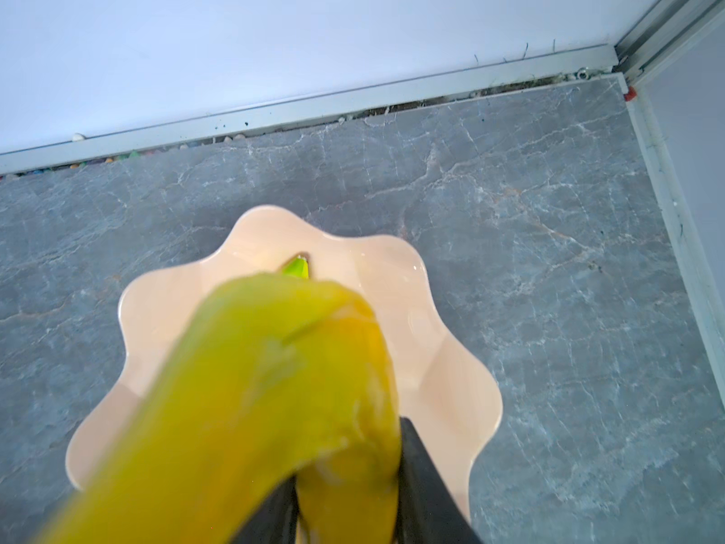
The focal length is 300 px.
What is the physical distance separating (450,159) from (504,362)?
0.167 meters

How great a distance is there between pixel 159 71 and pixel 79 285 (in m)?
0.182

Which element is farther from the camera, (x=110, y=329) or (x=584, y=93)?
(x=584, y=93)

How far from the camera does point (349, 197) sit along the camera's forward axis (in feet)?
0.887

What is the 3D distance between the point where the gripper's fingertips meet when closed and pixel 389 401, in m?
0.022

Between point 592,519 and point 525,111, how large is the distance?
12.23 inches

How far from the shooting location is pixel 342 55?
241mm

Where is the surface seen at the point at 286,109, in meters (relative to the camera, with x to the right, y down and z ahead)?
(-0.072, -0.144, 0.280)

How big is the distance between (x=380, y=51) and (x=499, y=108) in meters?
0.122

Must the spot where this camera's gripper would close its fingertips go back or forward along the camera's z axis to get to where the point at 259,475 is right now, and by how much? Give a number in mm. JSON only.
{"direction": "back", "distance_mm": 25}

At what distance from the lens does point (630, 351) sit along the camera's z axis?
0.847 ft

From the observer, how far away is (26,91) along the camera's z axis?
21.5 cm

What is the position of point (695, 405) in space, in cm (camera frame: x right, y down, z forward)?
(25.4, 9.6, 25.4)

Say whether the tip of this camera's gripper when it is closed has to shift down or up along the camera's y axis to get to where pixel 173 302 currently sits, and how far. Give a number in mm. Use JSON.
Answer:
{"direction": "up", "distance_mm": 29}

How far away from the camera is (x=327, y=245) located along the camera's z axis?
0.692 ft

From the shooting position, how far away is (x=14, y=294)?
0.813ft

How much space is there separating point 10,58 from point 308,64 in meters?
0.206

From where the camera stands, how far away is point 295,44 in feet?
0.736

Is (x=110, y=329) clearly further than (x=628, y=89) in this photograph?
No

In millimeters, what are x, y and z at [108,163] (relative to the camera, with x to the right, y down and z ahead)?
(-239, -95, 269)

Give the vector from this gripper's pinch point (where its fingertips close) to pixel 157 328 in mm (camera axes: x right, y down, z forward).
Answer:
(-135, -12, 104)

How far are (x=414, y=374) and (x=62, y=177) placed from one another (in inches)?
13.95

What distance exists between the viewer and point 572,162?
0.923 ft

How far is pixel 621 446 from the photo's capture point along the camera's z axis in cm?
24.8
